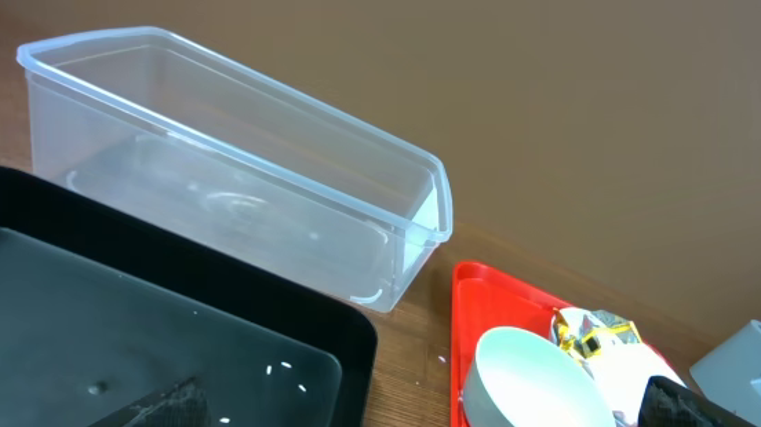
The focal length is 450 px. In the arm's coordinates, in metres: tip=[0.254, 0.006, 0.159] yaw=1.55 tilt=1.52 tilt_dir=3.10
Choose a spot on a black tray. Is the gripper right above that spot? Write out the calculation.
Black tray: pixel (150, 364)
Where the gripper would land: below the image
Offset right in the image ≈ -0.091 m
Offset up in the image ≈ 0.119 m
Image right, in the arm's axes = (cos(yaw), sin(yaw)) = (cos(1.55), sin(1.55)) = (0.021, 1.000)
Image up, in the arm's axes = (-sin(yaw), cos(yaw)) = (-1.000, 0.021)
Move = offset right × image right + offset up × image up = -0.091 × (0.021, 1.000) + 0.119 × (-1.000, 0.021) = (-0.121, -0.089) m
New position = tip + move = (0.254, 0.006) + (-0.121, -0.089) = (0.133, -0.083) m
Distance to move = √((-0.121)² + (-0.089)²) = 0.150 m
Lined up (within 0.02 m)? 0.150 ≥ 0.02, so no
